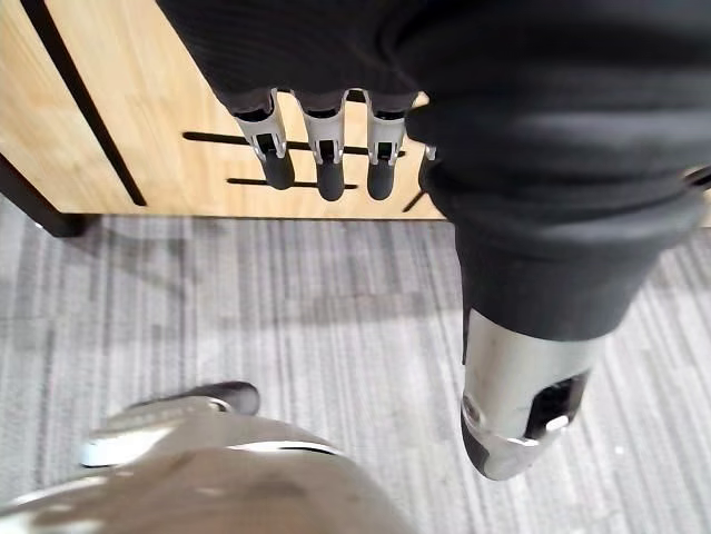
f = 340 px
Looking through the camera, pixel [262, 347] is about 62.7 centimetres away.
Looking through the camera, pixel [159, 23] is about 27.5 centimetres away.
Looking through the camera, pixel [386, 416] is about 64.9 centimetres away.
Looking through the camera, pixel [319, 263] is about 71.1 centimetres away.
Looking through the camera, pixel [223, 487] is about 17.2 centimetres away.
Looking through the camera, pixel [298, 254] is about 70.4 centimetres away.
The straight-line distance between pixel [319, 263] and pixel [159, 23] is 48.0 centimetres.
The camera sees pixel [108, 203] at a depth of 53.4 centimetres.
